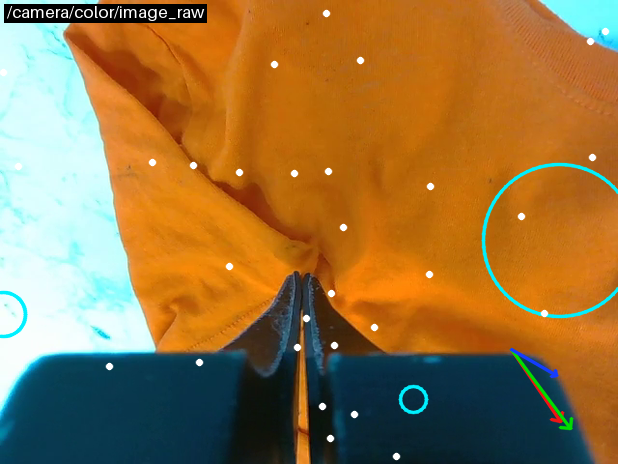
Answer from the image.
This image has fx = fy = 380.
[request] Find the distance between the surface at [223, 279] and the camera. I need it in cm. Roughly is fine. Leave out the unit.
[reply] 18
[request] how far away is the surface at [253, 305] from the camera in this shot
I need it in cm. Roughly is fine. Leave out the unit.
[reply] 18
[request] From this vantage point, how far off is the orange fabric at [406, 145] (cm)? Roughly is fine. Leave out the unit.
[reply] 14
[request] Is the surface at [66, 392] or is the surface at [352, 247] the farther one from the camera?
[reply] surface at [352, 247]
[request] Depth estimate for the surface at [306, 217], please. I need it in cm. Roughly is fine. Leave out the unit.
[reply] 16
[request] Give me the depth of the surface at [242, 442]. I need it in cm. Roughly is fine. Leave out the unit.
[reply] 4
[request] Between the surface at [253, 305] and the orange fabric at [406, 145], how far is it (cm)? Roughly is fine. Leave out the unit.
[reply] 10
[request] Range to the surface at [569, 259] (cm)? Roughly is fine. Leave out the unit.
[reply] 14
